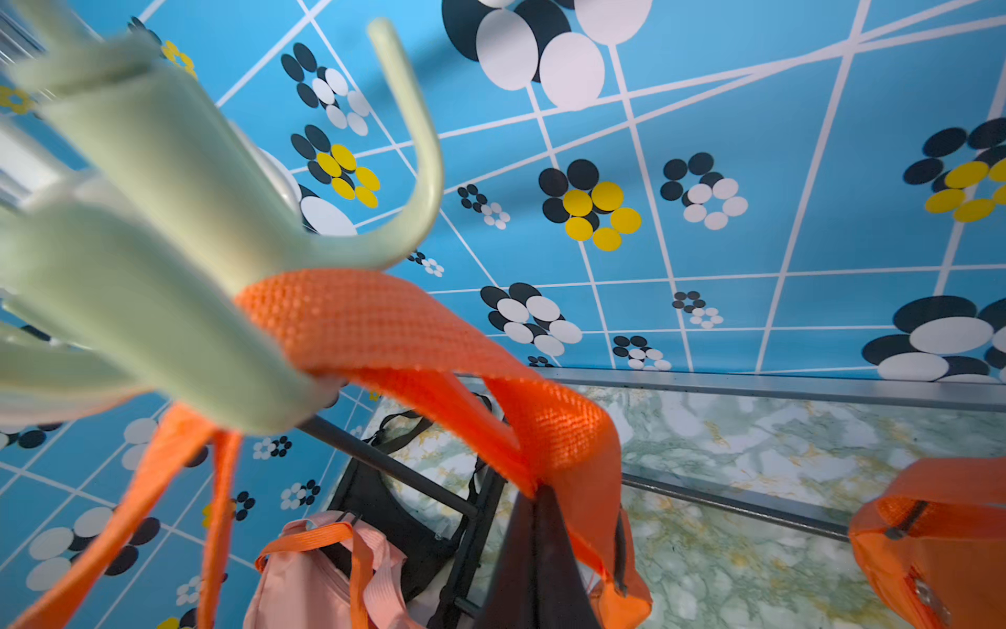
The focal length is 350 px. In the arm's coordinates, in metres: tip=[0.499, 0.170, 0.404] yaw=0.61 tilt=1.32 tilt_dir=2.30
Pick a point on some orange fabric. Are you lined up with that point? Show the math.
Orange fabric: pixel (899, 562)
Where the gripper would land if it went straight down: (524, 507)
Gap right in the image ≈ 0.140 m
Gap up in the image ≈ 0.023 m, after correcting for the viewing angle (in raw pixels, the point is below the landing spot)
Image right, in the arm's axes = (cos(yaw), sin(yaw)) = (cos(0.61), sin(0.61)) = (0.820, 0.573)
Image up, in the arm's axes = (-sin(yaw), cos(yaw)) = (-0.573, 0.820)
Move = gap right · image right + gap up · image up = 0.140 · (0.820, 0.573) + 0.023 · (-0.573, 0.820) = (0.102, 0.099) m
Target = tip + move = (0.499, 0.170) + (0.102, 0.099) = (0.601, 0.269) m
Length of the move = √(0.102² + 0.099²) = 0.142 m
Lined up (within 0.02 m)? 0.142 ≥ 0.02, so no
